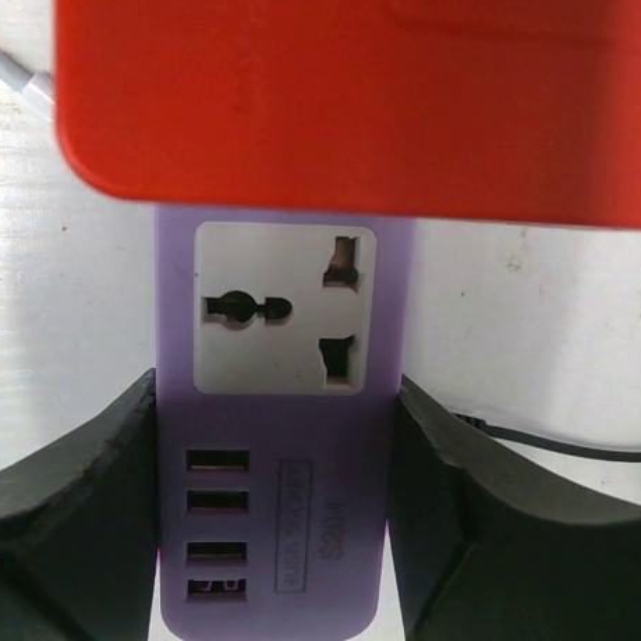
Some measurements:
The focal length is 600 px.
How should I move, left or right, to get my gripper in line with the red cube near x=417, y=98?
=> right
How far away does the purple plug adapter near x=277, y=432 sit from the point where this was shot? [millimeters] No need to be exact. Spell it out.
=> one hundred seventeen millimetres
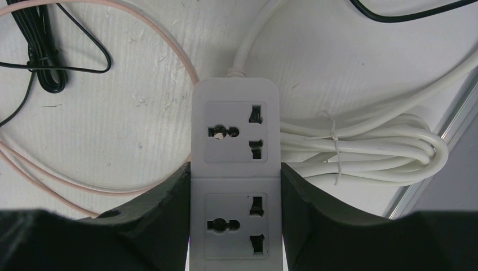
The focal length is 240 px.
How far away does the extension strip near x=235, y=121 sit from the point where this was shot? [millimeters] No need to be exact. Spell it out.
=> one hundred twenty-five millimetres
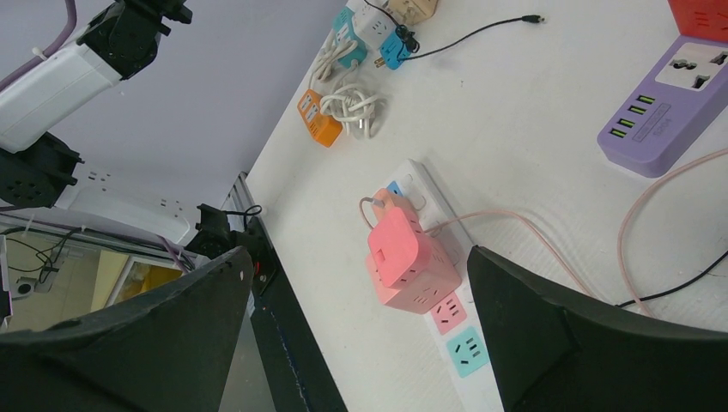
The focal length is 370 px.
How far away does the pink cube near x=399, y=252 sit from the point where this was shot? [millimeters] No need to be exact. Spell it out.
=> three hundred twenty millimetres
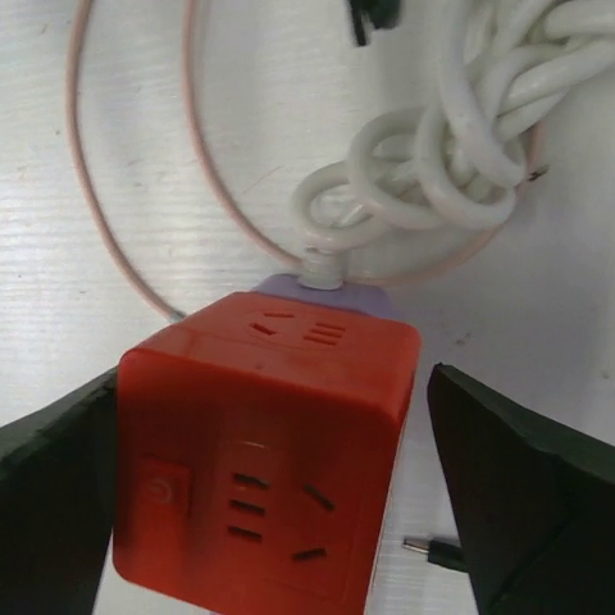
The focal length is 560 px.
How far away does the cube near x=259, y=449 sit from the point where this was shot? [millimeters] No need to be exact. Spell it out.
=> one hundred eleven millimetres
